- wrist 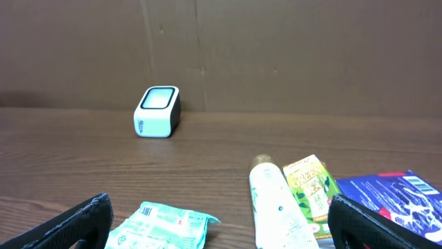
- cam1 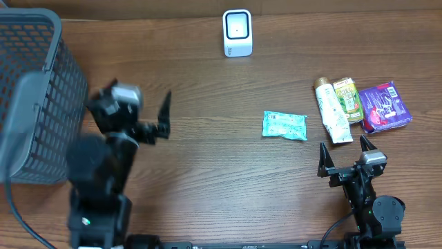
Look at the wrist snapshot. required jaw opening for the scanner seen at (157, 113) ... 11.2 cm
